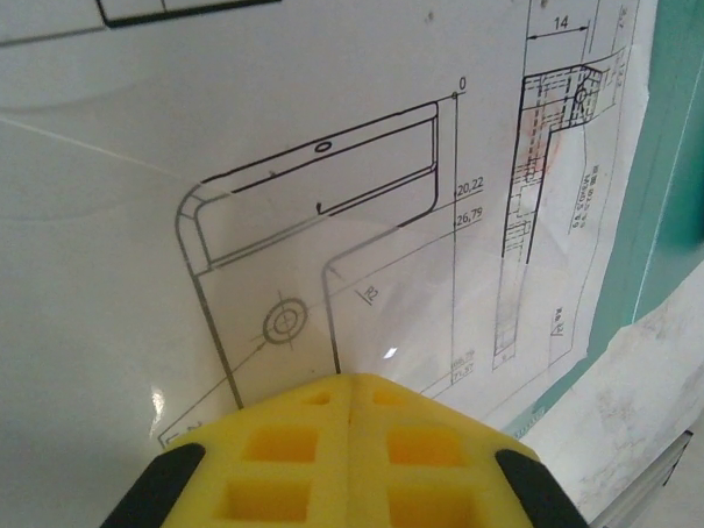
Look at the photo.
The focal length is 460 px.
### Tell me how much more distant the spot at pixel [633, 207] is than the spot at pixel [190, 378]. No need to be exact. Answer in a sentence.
From the viewpoint, the spot at pixel [633, 207] is farther than the spot at pixel [190, 378] by approximately 0.08 meters.

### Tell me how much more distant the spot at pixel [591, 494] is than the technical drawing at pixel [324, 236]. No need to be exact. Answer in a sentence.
From the viewpoint, the spot at pixel [591, 494] is farther than the technical drawing at pixel [324, 236] by approximately 0.23 meters.

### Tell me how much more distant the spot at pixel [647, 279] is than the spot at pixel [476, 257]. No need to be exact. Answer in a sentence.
From the viewpoint, the spot at pixel [647, 279] is farther than the spot at pixel [476, 257] by approximately 0.08 meters.

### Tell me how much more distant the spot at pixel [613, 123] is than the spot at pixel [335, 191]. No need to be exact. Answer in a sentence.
From the viewpoint, the spot at pixel [613, 123] is farther than the spot at pixel [335, 191] by approximately 0.04 meters.

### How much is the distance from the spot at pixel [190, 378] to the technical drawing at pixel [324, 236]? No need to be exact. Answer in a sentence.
The direct distance between the spot at pixel [190, 378] and the technical drawing at pixel [324, 236] works out to 0.03 meters.

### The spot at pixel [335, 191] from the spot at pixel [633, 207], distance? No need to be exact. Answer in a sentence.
The estimated distance from the spot at pixel [633, 207] to the spot at pixel [335, 191] is 0.12 meters.

